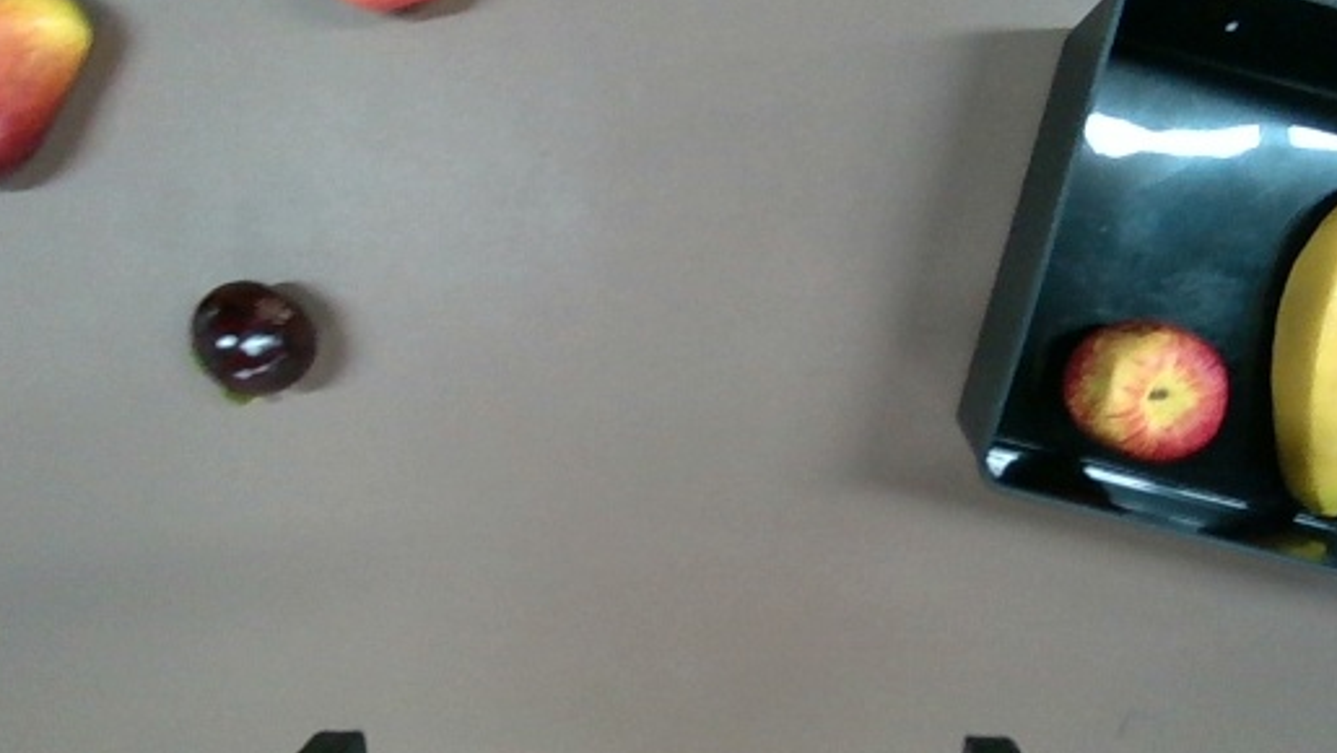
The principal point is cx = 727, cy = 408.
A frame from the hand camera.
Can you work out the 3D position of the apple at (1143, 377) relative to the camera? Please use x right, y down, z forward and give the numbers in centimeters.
(20.1, -1.5, 48.6)
